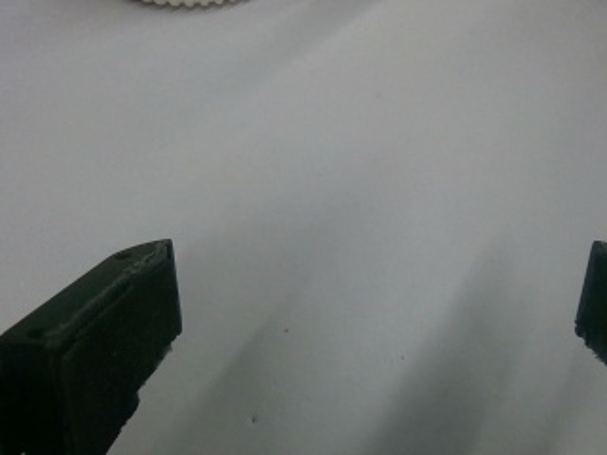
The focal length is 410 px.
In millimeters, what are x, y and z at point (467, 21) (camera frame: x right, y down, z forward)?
(87, -110, 211)

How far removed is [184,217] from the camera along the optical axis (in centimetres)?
14.8

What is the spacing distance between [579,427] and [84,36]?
248 millimetres

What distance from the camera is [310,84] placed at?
184mm

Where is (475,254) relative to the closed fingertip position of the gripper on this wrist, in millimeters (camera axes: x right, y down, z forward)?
(40, 2, 26)

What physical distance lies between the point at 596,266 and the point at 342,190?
90mm

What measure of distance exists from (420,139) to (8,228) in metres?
0.15

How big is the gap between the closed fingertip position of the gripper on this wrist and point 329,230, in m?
0.04

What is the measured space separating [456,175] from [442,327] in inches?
2.46

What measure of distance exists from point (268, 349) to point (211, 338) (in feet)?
0.06

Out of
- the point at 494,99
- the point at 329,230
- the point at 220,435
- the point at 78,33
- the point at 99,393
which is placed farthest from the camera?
the point at 78,33

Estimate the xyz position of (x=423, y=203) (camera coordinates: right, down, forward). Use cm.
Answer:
(4.5, -0.9, 15.0)

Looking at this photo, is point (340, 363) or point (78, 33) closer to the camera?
point (340, 363)

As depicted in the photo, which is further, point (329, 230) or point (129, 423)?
point (329, 230)

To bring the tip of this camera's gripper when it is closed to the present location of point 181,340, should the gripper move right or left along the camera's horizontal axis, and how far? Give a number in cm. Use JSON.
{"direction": "left", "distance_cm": 5.6}

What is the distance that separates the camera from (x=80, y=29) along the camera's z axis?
0.20m

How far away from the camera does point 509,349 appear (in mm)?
121

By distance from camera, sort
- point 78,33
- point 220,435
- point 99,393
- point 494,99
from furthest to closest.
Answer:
point 78,33 → point 494,99 → point 220,435 → point 99,393

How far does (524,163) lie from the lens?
0.16 meters

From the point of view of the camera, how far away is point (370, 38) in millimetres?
202

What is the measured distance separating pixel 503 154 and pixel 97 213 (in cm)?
15.6

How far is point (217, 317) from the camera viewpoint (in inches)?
5.06

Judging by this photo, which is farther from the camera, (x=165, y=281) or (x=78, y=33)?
(x=78, y=33)

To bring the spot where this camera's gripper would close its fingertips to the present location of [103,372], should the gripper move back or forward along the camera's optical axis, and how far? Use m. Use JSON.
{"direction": "back", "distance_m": 0.045}

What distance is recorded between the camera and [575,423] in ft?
0.36

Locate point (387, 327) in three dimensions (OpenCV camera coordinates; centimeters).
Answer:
(2.6, 3.1, 12.6)

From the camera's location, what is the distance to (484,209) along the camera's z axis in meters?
0.15
